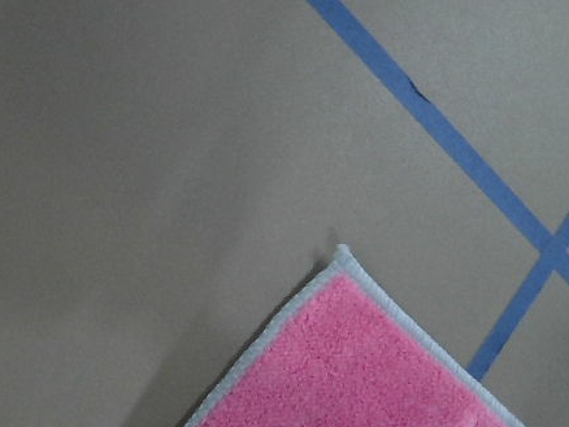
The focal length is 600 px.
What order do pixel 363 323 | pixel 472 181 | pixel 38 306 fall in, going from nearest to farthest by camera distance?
pixel 38 306 → pixel 363 323 → pixel 472 181

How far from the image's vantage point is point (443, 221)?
0.825 ft

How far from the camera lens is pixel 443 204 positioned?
251 millimetres

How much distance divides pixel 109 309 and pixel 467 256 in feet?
0.481

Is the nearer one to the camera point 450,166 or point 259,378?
point 259,378

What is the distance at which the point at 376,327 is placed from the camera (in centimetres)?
23.8

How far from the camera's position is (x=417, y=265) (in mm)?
247

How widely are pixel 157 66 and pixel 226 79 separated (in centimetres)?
2.5

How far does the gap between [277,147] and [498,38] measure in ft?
0.360

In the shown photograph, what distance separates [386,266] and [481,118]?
75 mm

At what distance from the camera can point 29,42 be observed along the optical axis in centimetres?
19.0

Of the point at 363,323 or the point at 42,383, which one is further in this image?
the point at 363,323

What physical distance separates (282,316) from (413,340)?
0.058 meters

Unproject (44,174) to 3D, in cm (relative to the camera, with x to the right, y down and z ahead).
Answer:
(-7.8, -1.3, 19.2)

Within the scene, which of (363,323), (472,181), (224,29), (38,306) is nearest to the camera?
(38,306)

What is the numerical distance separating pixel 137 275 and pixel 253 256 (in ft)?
0.141

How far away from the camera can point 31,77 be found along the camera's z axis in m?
0.190

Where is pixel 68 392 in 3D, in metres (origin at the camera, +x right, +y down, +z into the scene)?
(-0.072, 0.060, 0.195)

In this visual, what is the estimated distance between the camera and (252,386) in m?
0.218

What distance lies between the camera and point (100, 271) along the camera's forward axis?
19.9 cm

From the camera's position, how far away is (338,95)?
23.2 centimetres

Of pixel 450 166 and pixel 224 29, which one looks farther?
pixel 450 166

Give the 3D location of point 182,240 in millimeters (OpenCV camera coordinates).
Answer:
(-36, 10, 210)
